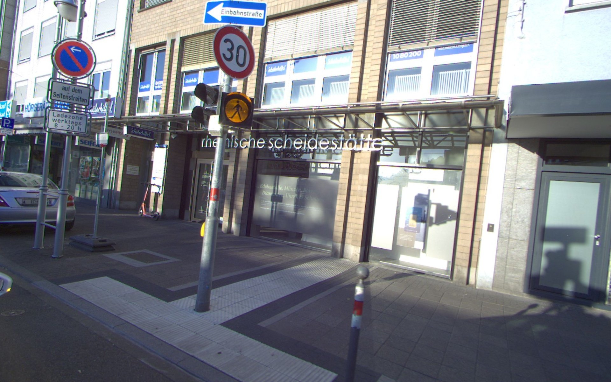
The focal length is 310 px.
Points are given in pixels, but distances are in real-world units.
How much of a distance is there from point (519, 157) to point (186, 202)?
10.5 metres

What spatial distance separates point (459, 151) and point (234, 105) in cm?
614

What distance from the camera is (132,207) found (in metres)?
13.0

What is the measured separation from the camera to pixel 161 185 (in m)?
11.1

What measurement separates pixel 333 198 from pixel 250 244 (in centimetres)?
245

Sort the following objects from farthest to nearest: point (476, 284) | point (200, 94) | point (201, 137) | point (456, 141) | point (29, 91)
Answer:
1. point (29, 91)
2. point (201, 137)
3. point (456, 141)
4. point (476, 284)
5. point (200, 94)

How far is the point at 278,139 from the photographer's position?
10440mm

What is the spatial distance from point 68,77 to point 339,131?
5.52 m

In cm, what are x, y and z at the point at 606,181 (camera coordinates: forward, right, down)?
(521, 497, -29)

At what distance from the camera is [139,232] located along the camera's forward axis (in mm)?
8500

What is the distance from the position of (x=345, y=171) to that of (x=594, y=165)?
491 centimetres

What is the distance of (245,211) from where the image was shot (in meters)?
9.35

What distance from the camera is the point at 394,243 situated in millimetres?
8445

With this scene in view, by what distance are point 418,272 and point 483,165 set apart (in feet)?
8.34

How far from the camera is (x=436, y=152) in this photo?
315 inches

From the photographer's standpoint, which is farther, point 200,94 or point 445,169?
point 445,169

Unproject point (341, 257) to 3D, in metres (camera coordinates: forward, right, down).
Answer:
(7.58, 0.83, 1.34)

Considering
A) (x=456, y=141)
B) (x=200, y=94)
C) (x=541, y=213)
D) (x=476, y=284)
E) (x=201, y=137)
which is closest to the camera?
(x=200, y=94)

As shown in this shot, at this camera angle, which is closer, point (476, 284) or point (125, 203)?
point (476, 284)

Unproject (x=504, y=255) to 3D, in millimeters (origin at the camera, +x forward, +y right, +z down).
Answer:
(5848, 3674, 1004)

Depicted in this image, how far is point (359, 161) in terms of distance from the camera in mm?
7536

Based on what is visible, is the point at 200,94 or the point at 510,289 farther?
the point at 510,289

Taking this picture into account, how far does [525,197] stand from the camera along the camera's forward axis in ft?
18.7
